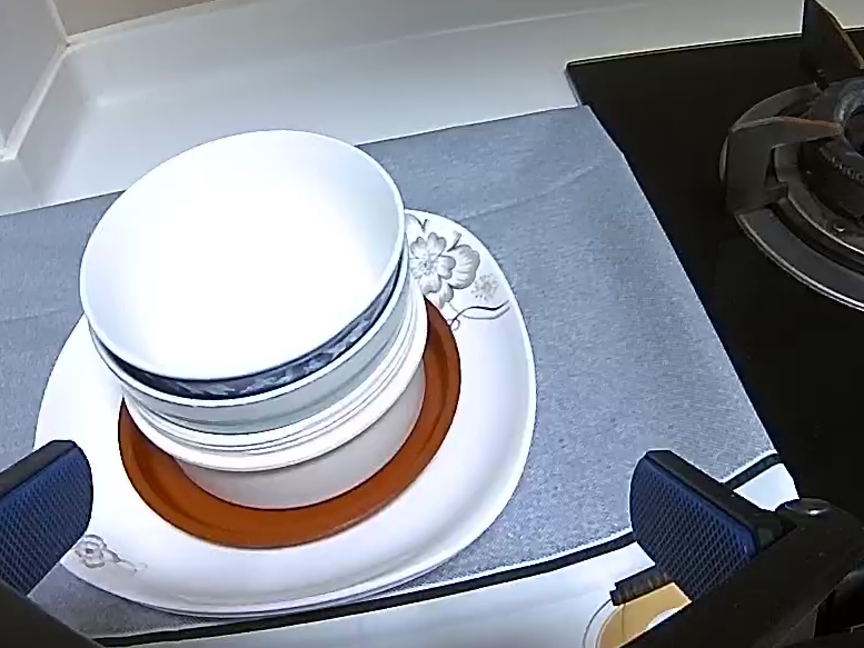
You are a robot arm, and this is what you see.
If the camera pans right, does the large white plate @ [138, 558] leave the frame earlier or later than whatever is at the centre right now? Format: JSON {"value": "earlier"}
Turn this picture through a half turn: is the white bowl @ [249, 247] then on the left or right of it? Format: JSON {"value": "right"}
